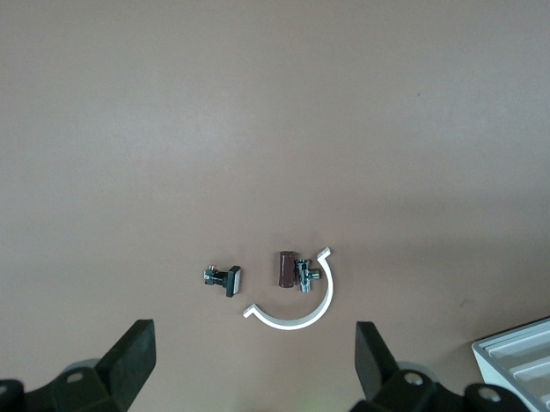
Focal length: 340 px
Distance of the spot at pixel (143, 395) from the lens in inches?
~27.0 in
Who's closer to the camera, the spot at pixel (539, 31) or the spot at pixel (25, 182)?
the spot at pixel (539, 31)
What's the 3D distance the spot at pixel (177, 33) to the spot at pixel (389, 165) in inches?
~17.0 in
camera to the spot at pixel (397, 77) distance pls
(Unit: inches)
~22.7 in
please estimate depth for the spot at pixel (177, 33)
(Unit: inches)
~23.1 in
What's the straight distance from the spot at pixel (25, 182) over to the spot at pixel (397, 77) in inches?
~27.6 in
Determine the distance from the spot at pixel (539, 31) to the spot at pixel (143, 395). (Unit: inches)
~38.4 in
